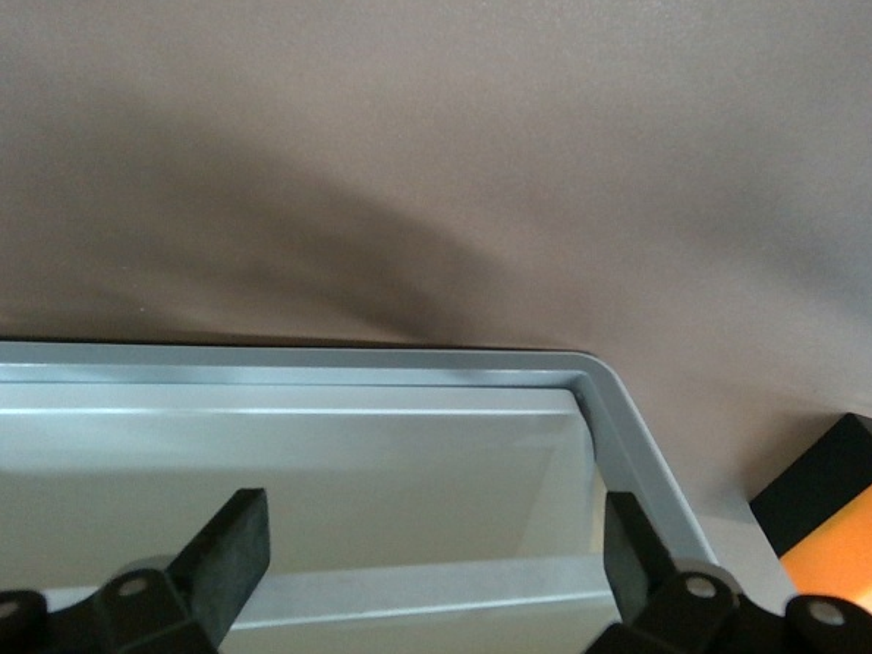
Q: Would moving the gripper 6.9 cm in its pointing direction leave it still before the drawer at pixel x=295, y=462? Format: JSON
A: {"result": false}
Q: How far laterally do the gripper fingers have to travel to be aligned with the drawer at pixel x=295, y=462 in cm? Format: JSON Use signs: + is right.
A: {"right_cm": -5}
